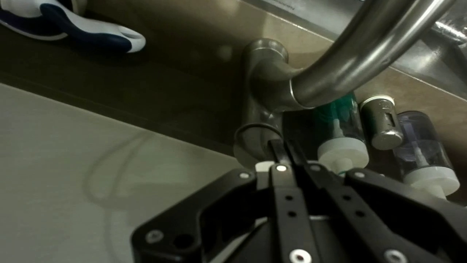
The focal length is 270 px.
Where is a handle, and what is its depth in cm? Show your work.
Location: (106, 35)
Endpoints: (82, 41), (91, 19)
Size in pixels = √((91 - 82)² + (41 - 19)²) = 24 px
True size ≈ 2.7 cm
Depth = focal length × true size / size in pixels = 270 × 2.7 / 24 = 30.4 cm
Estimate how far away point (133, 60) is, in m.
0.38
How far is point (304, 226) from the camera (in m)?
0.08
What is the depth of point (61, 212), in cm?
27.2
